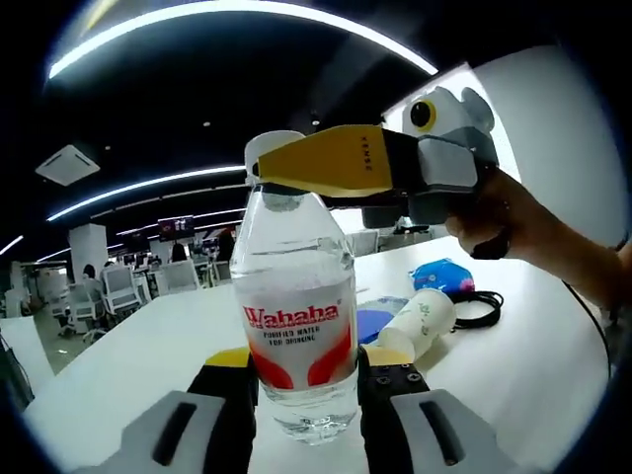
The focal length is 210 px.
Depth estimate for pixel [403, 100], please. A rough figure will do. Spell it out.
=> one hundred four inches
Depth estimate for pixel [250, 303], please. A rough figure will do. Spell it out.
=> three inches
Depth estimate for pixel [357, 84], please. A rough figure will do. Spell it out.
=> ninety-four inches
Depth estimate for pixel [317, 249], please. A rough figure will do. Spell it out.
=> three inches
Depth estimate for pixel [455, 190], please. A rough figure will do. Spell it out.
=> three inches
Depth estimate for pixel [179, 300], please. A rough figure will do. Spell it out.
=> twenty-seven inches
